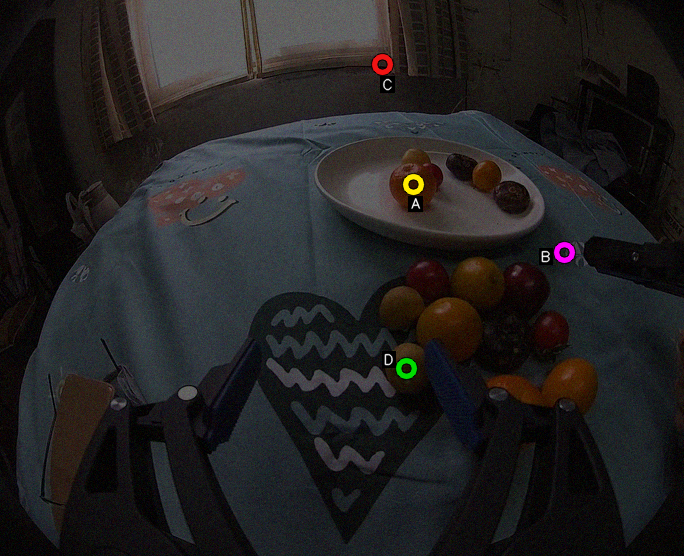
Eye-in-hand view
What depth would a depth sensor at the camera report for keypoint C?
80.5 cm
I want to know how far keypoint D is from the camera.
12.6 cm
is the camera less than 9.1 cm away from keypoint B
no
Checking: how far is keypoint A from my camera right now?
23.2 cm
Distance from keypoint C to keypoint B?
101.5 cm
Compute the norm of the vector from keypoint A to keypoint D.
17.2 cm
